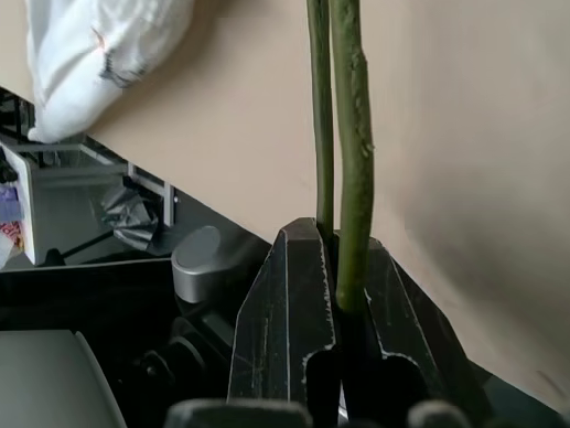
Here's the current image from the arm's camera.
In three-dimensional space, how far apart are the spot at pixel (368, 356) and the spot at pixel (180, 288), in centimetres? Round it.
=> 40 cm
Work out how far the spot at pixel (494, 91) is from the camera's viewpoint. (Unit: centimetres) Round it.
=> 11 cm
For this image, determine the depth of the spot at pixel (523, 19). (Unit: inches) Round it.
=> 4 in
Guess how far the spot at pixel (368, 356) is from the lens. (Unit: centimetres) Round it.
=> 6 cm
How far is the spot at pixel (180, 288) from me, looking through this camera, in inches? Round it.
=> 17 in
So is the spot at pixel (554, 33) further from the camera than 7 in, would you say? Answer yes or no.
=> no
